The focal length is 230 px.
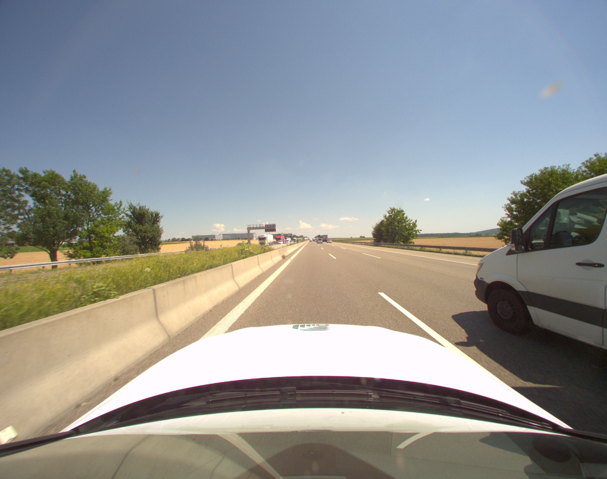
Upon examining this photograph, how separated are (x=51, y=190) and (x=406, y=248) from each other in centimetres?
4226

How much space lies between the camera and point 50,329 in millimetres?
2105

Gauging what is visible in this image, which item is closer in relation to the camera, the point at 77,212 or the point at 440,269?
the point at 440,269

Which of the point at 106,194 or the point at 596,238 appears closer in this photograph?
the point at 596,238

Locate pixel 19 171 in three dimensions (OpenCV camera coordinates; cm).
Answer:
(-2561, -581, 2015)

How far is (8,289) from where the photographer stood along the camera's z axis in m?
2.53

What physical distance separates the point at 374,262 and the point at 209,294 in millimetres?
11689

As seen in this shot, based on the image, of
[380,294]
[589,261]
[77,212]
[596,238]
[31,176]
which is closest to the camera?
[596,238]

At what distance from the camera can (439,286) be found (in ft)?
23.8

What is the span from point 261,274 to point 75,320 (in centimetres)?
774

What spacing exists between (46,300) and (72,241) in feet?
104

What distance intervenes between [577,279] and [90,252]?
3626 centimetres

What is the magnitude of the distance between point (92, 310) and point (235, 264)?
487 cm

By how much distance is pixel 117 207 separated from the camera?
2960 cm

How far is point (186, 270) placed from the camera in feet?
17.1

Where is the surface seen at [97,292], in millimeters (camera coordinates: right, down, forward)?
(-3070, 791, 3318)

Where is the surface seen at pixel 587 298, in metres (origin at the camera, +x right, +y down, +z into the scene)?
(3.20, 0.68, 2.60)

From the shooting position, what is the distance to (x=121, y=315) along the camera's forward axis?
2.87 metres

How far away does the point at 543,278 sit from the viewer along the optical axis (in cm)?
311

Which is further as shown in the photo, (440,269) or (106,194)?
(106,194)

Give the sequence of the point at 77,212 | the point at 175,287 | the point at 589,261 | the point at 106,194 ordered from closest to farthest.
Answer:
the point at 589,261
the point at 175,287
the point at 77,212
the point at 106,194

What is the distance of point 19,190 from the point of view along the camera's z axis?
2039cm

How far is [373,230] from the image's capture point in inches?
2342
